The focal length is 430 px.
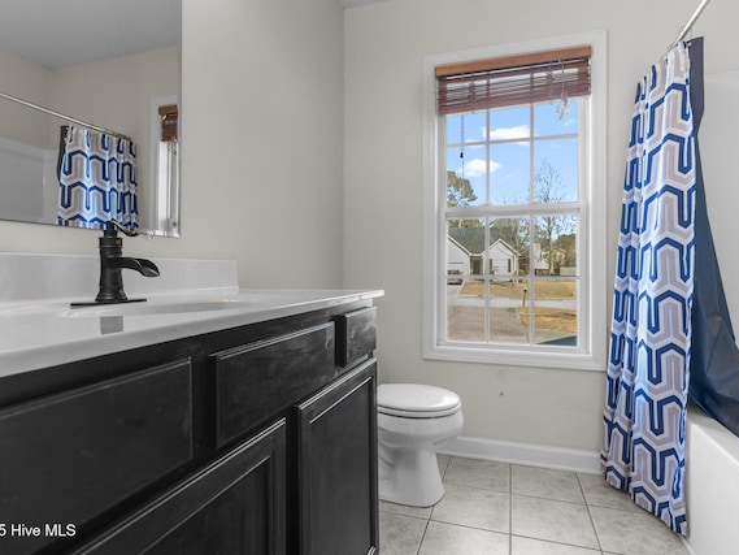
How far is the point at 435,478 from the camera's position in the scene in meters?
1.87

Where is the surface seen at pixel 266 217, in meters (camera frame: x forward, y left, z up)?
(1.78, 0.42, 0.25)

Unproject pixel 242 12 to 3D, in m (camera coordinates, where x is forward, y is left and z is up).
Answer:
(1.61, 0.48, 0.99)

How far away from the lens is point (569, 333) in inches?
89.1

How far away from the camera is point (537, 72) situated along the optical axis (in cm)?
218

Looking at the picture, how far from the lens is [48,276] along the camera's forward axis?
93 cm

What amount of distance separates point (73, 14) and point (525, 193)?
2.03m

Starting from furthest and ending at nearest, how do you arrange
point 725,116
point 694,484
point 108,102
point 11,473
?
point 725,116
point 694,484
point 108,102
point 11,473

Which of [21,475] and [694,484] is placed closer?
[21,475]

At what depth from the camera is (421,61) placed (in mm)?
2401

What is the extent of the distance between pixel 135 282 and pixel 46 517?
0.81 metres

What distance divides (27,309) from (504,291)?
6.83ft

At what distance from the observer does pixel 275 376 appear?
80 centimetres

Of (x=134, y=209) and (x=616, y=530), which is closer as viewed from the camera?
(x=134, y=209)

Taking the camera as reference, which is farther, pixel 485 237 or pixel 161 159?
pixel 485 237

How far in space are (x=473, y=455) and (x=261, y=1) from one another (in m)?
2.37

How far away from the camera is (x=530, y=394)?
7.34 ft

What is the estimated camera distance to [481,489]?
6.44 feet

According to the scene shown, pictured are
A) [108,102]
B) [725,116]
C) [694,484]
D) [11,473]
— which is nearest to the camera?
[11,473]

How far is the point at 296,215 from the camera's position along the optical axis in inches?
79.1

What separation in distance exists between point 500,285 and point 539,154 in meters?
0.74

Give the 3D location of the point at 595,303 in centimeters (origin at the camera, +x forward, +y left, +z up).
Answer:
(214, -114, -13)

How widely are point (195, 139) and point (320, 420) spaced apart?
0.98m
